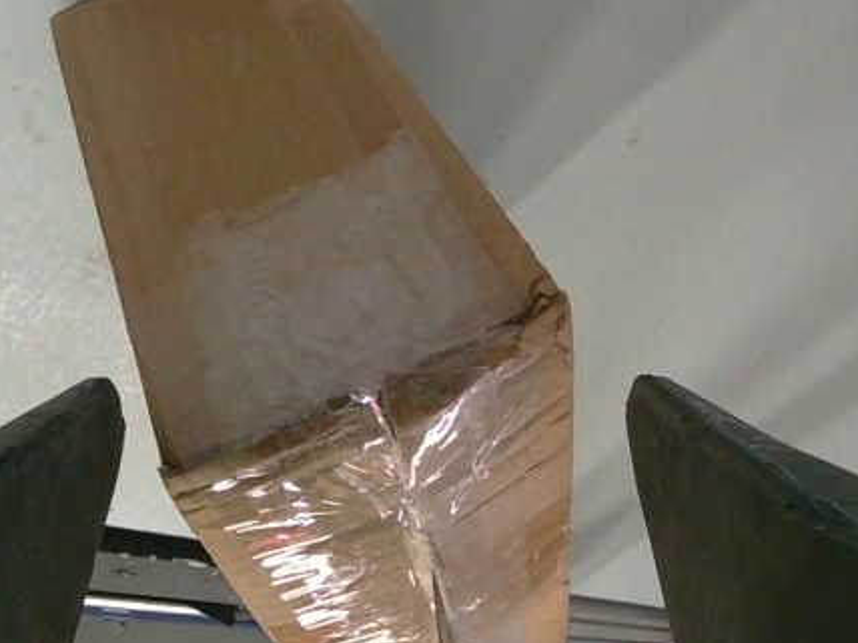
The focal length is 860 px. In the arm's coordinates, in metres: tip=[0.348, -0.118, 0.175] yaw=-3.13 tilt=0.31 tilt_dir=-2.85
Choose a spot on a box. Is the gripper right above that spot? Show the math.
Box: at (347, 307)
Where the gripper would land: (372, 391)
Gap right in the image: about -0.001 m
Gap up in the image: about 0.008 m
Image right, in the arm's axes = (cos(yaw), sin(yaw)) = (cos(-3.13), sin(-3.13)) = (-1.000, -0.012)
Image up, in the arm's axes = (-sin(yaw), cos(yaw)) = (0.012, -1.000)
Move = gap right * image right + gap up * image up = -0.001 * (-1.000, -0.012) + 0.008 * (0.012, -1.000) = (0.001, -0.008) m
Goal = tip + move = (0.348, -0.118) + (0.001, -0.008) = (0.349, -0.126) m
Distance to move = sqrt(0.001^2 + (-0.008)^2) = 0.008 m
Lined up (within 0.02 m)? 0.008 < 0.02, so yes
